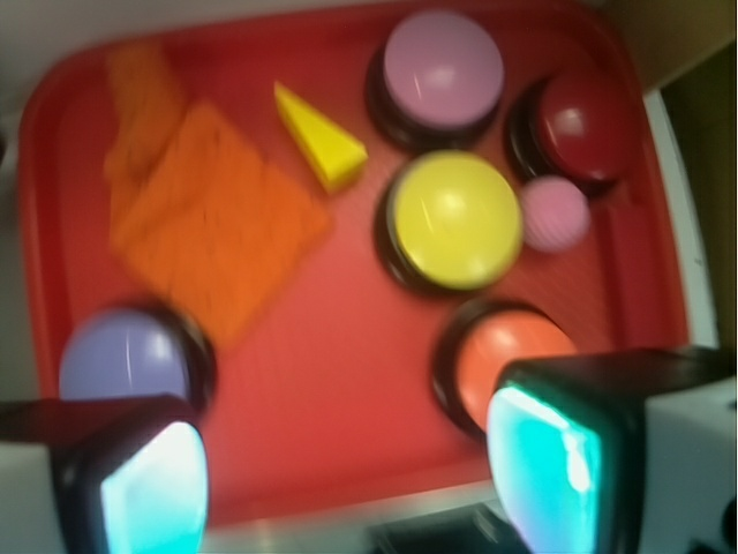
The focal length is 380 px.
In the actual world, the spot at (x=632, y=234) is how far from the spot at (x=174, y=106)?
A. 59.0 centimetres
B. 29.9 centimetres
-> B. 29.9 centimetres
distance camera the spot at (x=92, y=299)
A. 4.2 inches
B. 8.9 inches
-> B. 8.9 inches
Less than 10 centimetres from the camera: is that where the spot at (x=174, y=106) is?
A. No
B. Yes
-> A. No
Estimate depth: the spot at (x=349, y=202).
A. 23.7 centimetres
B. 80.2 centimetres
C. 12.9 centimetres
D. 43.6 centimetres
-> A. 23.7 centimetres
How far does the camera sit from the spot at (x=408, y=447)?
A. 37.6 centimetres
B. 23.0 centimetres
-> B. 23.0 centimetres
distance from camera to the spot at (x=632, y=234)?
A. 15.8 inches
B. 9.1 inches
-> B. 9.1 inches
